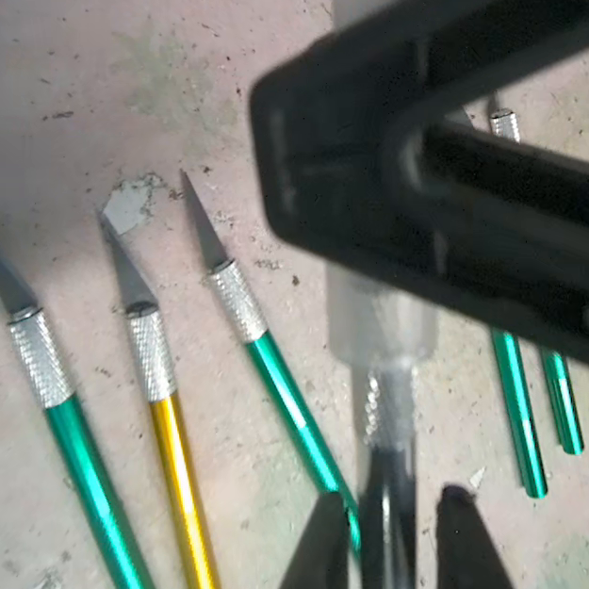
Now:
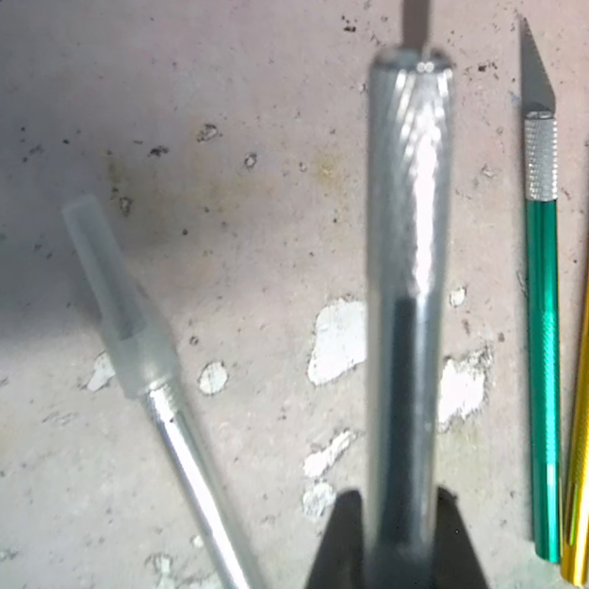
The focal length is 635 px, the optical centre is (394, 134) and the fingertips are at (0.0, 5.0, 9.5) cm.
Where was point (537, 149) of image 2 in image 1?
[31, 352]
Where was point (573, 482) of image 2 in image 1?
out of view
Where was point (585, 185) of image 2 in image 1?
[126, 354]
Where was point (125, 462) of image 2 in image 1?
out of view
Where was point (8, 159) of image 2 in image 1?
out of view
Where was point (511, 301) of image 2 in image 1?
[65, 513]
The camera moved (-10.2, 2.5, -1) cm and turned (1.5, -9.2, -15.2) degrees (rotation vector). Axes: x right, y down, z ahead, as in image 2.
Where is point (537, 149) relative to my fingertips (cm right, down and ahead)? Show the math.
Match in image 1: (31, 352)
Lens distortion: small
Corrected for the turn = (31, 352) rotated by (-1.5, 9.2, 15.2) degrees = (111, 270)
Shift in x = 111 - 537 = -426 px
Pixels from centre = 111 - 394 = -283 px
Depth = (focal length * move right - pixels from centre * move ahead) / shift = (635 * (-10.2) - (-283) * (-1)) / (-426) = (-6477 - 283) / (-426) = -6760 / (-426) = 15.9 cm
Right of the camera = (x - centre x) * depth / focal length = (537 - 394) * 15.9 / 635 = 3.6 cm
Down from the camera = (y - centre y) * depth / focal length = (149 - 134) * 15.9 / 635 = 0.4 cm
Offset = (right, down, depth) - fingertips = (3.6, 0.4, 15.9) - (0.0, 5.0, 9.5) = (3.6, -4.6, 6.4) cm
Would the fingertips close on that exact spot? no
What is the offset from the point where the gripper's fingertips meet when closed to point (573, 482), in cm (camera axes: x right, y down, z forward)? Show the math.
Match in image 1: out of view, so can't triangulate
Depth: about 17.4 cm
Right of the camera: about 4.9 cm
Down from the camera: about 8.9 cm
Offset = (right, down, depth) - fingertips = (4.9, 8.9, 17.4) - (0.0, 5.0, 9.5) = (4.9, 3.9, 7.9) cm
Would the fingertips close on that exact spot? no
